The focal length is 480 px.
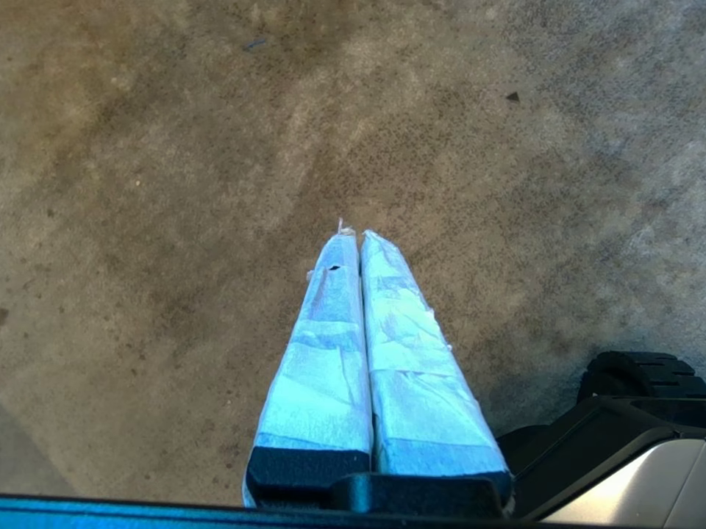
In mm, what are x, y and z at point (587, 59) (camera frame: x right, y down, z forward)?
(261, -229, 557)

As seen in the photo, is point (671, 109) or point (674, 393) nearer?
point (674, 393)

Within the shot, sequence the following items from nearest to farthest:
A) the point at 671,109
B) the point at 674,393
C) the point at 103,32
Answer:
the point at 674,393, the point at 103,32, the point at 671,109

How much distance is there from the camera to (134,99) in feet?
1.708

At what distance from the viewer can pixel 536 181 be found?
0.564m

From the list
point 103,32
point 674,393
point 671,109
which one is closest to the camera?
point 674,393

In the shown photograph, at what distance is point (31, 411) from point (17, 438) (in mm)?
39

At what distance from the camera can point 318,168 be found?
1.783ft

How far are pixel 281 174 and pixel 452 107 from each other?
0.208m

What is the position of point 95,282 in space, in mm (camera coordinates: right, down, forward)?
(-303, 21, 532)

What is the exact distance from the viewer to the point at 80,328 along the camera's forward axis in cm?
53.5

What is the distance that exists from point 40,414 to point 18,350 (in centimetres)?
8.2

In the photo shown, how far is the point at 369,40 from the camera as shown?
1.762 ft

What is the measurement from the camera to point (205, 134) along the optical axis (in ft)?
1.739

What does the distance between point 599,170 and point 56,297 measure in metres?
0.648

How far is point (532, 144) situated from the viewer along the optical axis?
0.560 metres

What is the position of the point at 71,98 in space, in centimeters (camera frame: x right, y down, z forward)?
(-32.1, -19.0, 51.5)

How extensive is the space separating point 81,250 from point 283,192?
24.6 centimetres

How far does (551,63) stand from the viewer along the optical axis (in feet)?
1.819

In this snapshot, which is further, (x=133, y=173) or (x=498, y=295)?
(x=498, y=295)

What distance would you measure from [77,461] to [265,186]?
0.407m

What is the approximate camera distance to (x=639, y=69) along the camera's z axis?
562 mm

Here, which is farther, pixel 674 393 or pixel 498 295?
pixel 498 295
